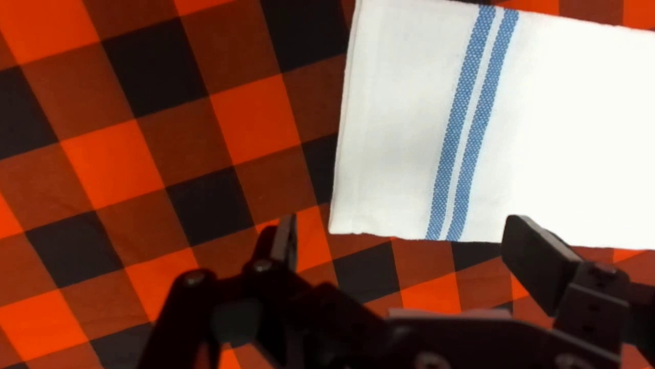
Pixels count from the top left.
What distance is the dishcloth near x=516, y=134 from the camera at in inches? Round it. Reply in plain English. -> The dishcloth near x=516, y=134 sits 9 inches from the camera.
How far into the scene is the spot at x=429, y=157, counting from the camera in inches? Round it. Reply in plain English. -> From where the picture was taken, the spot at x=429, y=157 is about 9 inches away.
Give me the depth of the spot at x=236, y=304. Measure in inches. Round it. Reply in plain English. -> The depth at the spot at x=236, y=304 is 4 inches.
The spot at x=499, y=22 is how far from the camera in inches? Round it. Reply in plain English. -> Measured from the camera, the spot at x=499, y=22 is 8 inches away.
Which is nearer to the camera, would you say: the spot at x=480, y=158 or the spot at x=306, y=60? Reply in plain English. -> Between the spot at x=480, y=158 and the spot at x=306, y=60, the one more in the foreground is the spot at x=306, y=60.
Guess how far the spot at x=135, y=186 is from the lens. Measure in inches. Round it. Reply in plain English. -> The range from the camera to the spot at x=135, y=186 is 8 inches.
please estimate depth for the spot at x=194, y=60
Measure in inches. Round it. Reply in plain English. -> The spot at x=194, y=60 is at a depth of 8 inches.
